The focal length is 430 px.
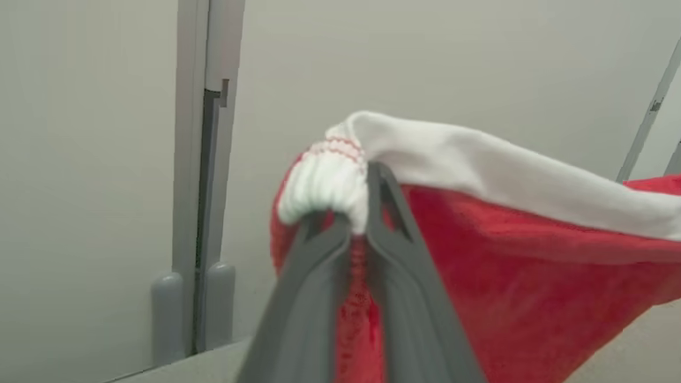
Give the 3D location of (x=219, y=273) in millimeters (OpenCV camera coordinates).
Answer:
(-171, 115, 645)

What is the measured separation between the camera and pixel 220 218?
60.9cm

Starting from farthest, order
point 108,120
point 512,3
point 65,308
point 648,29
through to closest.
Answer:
point 648,29 > point 512,3 > point 65,308 > point 108,120

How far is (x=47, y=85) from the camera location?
43.0cm

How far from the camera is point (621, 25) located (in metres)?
0.81

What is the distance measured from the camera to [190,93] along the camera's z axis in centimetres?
50.2

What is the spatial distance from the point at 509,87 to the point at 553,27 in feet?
0.44

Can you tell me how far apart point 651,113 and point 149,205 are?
114.2 centimetres

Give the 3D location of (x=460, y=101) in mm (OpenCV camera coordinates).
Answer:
(204, -151, 707)

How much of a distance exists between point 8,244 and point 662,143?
4.232ft

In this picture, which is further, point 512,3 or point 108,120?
point 512,3

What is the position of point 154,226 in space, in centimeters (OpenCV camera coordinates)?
(-23.2, 4.3, 56.5)

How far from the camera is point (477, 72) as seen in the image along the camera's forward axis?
0.69 m

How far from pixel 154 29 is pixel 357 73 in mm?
261

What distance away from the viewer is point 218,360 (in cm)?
36.5

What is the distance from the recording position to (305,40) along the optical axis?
53.4 centimetres

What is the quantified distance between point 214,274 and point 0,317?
0.24m

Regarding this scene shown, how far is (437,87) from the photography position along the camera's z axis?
669 mm

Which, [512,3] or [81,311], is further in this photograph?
[512,3]

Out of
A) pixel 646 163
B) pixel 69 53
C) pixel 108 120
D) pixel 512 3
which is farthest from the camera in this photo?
pixel 646 163

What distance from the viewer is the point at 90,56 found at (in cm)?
43.5

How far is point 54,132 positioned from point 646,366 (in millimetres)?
625

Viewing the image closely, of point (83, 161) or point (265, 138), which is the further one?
point (265, 138)
